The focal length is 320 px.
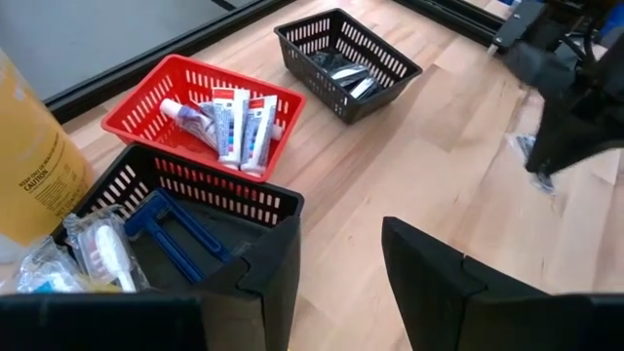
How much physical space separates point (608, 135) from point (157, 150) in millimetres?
396

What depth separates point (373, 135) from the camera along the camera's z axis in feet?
1.25

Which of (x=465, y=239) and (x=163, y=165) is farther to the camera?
(x=465, y=239)

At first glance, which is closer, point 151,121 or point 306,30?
point 151,121

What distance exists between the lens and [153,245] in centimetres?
26.9

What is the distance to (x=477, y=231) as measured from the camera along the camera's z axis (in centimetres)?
32.4

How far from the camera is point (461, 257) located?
0.07 meters

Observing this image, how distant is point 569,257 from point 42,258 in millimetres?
446

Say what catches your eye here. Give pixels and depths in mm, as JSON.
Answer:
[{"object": "black basket", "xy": [210, 209], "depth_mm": 296}]

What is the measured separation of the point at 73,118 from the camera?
335 mm

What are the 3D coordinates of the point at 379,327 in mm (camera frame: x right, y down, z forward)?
(54, 123, 261)

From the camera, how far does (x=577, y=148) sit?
11.86 inches

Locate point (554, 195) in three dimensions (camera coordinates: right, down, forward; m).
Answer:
(0.281, 0.020, 0.366)

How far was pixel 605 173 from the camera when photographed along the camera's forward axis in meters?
0.40

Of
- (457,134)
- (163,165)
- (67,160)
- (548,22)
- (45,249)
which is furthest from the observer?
(548,22)

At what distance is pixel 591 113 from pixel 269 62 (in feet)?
1.16

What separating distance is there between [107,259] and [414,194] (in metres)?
0.28

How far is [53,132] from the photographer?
223 mm
